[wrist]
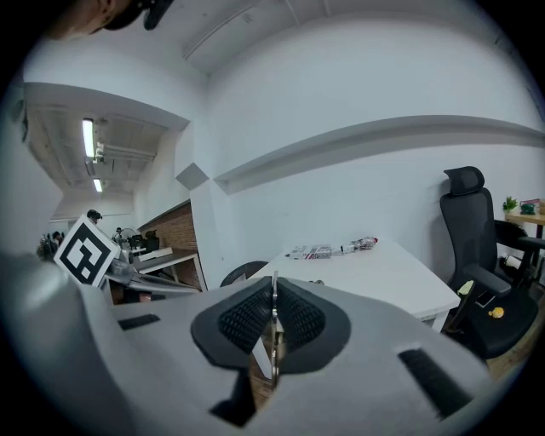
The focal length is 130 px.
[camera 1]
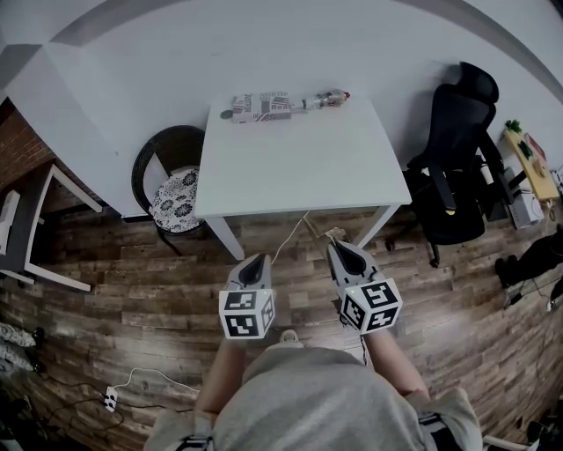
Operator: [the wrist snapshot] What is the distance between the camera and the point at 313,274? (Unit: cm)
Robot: around 55.2 centimeters
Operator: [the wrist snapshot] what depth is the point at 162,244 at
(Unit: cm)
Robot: around 237.8 centimeters
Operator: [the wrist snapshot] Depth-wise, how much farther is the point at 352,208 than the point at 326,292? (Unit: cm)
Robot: around 67.8 centimeters
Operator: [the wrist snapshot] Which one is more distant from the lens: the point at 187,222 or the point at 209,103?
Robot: the point at 187,222
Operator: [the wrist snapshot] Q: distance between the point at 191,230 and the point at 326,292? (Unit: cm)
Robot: around 202.5 centimeters
